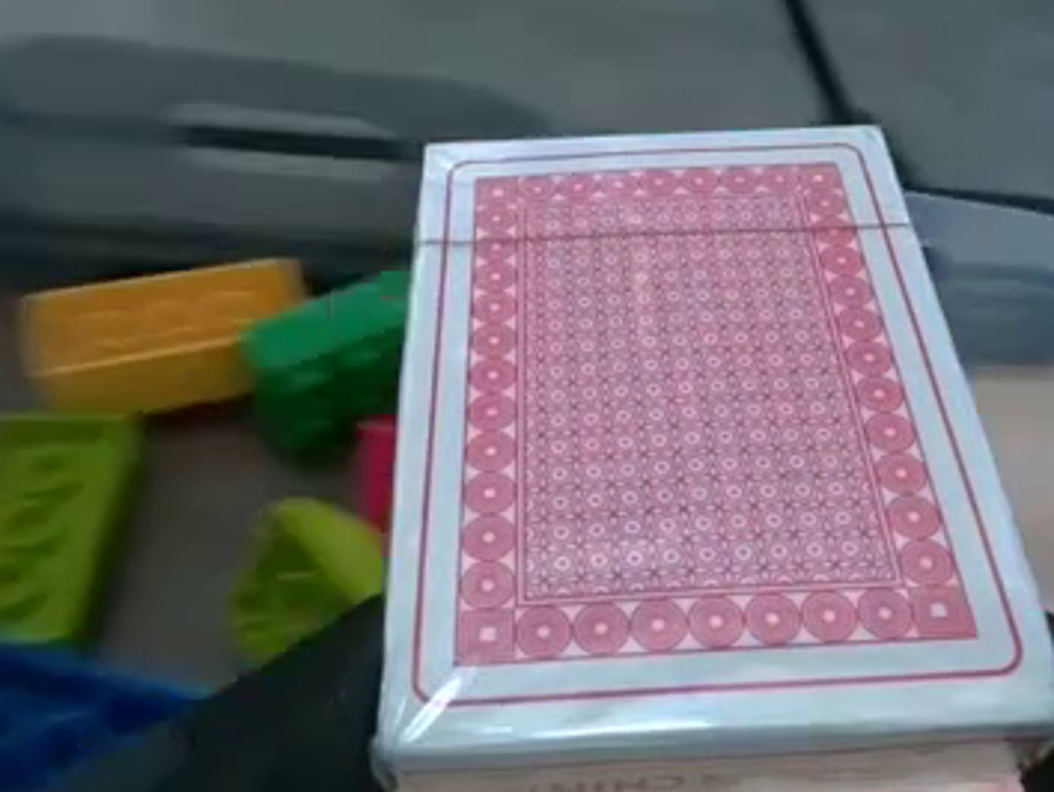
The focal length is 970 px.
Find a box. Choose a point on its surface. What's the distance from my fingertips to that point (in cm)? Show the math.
Where the fingertips would meet: pixel (715, 641), depth ≈ 10.9 cm
Box: pixel (716, 588), depth ≈ 9.7 cm
Ahead = object depth - fingertip depth = 9.7 - 10.9 = -1.2 cm
Right of the fingertips ≈ -0.1 cm
Down from the fingertips ≈ -0.7 cm
Straight-line distance = √(ahead² + right² + down²) = √((-1.2)² + (-0.1)² + (-0.7)²) = 1.4 cm
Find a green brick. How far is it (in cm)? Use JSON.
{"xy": [7, 576], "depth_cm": 21.8}
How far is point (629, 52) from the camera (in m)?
2.232
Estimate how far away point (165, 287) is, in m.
0.255
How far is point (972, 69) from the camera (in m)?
2.395
